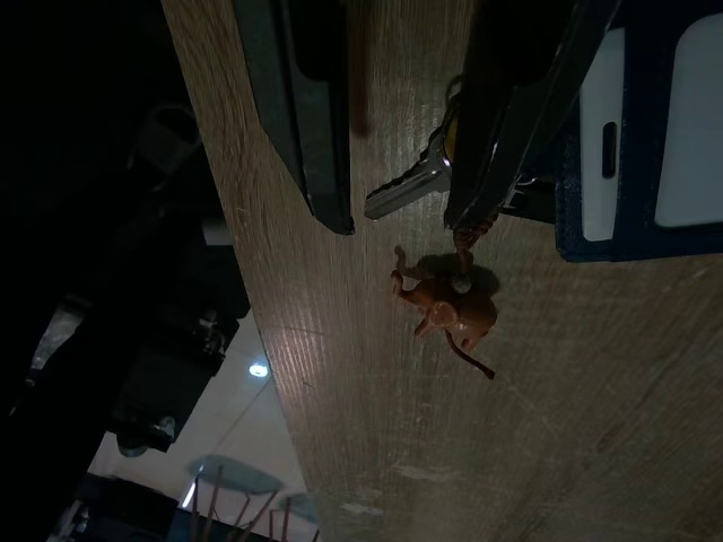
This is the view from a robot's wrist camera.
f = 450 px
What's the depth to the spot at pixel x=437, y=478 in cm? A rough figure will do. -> 29 centimetres
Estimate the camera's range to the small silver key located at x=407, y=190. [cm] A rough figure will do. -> 14 centimetres
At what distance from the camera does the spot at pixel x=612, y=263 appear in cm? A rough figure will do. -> 14 centimetres
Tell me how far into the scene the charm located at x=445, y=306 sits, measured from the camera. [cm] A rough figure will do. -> 15 centimetres
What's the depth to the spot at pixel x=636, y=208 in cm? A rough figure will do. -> 12 centimetres
